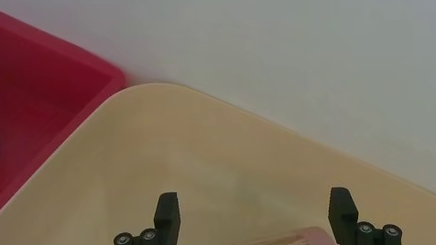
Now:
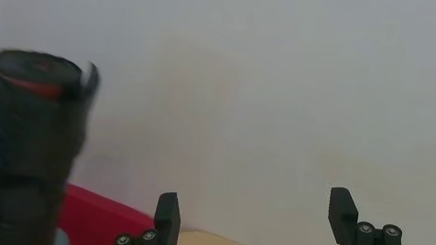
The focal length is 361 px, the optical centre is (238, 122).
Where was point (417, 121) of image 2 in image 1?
out of view
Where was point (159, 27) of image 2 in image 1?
out of view
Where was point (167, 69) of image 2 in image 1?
out of view
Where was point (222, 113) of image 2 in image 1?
out of view
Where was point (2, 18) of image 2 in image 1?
out of view
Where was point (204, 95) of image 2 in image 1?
out of view
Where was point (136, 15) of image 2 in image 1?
out of view
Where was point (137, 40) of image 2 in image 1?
out of view
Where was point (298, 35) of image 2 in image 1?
out of view
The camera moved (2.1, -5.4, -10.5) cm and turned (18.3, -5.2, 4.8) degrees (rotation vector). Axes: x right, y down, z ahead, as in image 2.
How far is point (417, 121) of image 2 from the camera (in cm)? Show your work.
In image 1: out of view, so can't triangulate
Depth by eye ≈ 27.5 cm
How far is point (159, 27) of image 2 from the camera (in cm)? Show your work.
In image 1: out of view, so can't triangulate
Depth by eye ≈ 31.3 cm
